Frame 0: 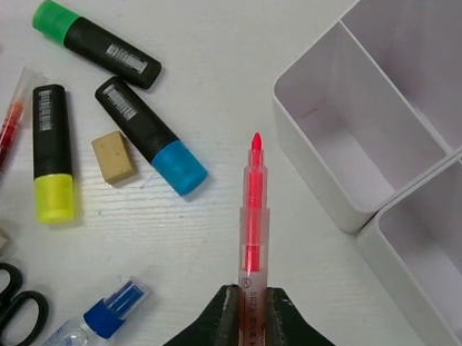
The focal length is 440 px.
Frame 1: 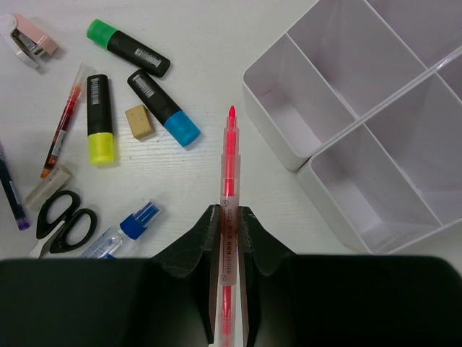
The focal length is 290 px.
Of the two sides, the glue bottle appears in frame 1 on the left.
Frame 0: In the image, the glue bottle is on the left.
